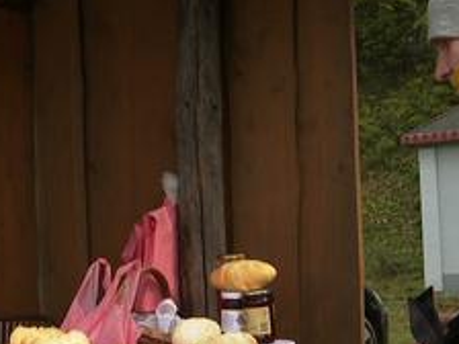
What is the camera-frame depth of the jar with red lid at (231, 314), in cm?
233.4
